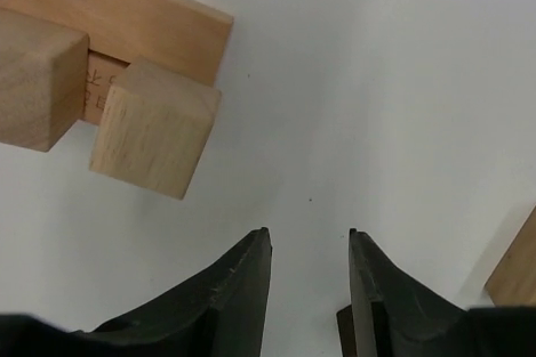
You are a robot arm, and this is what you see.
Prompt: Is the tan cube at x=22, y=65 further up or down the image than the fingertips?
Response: Up

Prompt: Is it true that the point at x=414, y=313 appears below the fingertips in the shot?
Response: Yes

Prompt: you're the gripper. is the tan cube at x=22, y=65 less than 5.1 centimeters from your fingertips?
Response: No

